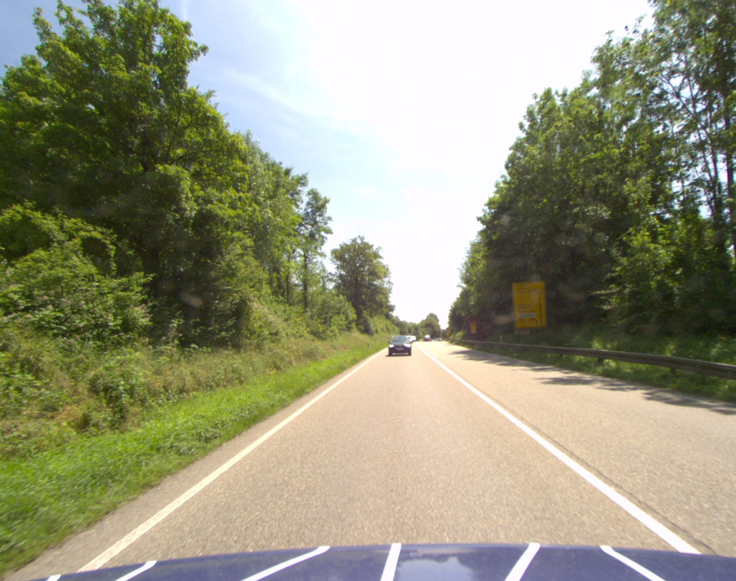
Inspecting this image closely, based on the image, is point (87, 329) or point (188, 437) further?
point (87, 329)

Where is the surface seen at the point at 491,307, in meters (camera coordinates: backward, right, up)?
(-46.64, 14.60, -2.02)

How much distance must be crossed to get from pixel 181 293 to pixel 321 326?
2046cm

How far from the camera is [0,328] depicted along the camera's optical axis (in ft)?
26.0

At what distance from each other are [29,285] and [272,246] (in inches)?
833

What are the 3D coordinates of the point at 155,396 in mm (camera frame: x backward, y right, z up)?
(-10203, -5161, -2636)

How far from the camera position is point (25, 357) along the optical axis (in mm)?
8169

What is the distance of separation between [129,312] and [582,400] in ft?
39.5

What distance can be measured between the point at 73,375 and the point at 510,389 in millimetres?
10700

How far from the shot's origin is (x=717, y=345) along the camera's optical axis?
1311 centimetres

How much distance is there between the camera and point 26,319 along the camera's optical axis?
9.31 metres

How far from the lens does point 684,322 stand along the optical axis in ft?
51.0

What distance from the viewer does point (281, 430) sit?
729 cm

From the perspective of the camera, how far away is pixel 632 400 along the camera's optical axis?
888cm

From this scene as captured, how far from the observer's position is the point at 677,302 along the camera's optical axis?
1590 centimetres

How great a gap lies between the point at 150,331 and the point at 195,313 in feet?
11.2

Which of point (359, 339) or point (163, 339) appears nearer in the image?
point (163, 339)

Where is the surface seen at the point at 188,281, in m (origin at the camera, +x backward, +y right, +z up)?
(-15.41, -6.38, 0.26)

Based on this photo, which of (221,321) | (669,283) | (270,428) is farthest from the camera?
(221,321)

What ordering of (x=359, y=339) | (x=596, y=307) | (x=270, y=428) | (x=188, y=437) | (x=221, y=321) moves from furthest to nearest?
(x=359, y=339) → (x=596, y=307) → (x=221, y=321) → (x=270, y=428) → (x=188, y=437)

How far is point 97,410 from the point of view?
8138mm

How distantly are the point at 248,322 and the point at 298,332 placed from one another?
12263mm

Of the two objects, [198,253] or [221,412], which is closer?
[221,412]
